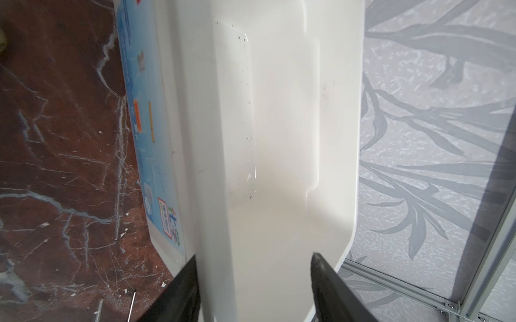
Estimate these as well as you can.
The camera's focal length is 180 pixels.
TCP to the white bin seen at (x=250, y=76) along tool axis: 25.6 cm
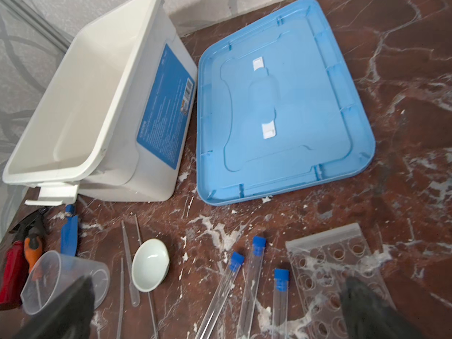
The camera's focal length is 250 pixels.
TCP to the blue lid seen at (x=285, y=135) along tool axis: 26.6 cm
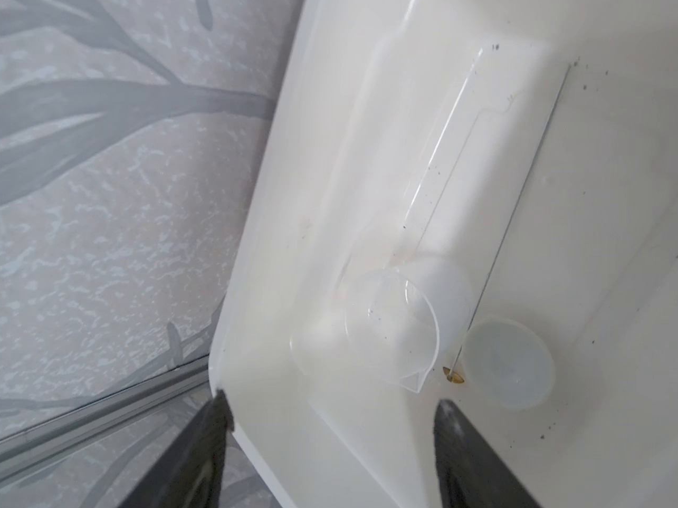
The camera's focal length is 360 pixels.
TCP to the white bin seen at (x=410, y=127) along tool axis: 21.8 cm
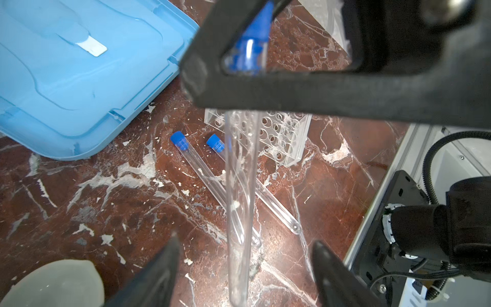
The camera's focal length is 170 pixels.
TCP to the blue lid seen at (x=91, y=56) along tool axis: 18.1 cm
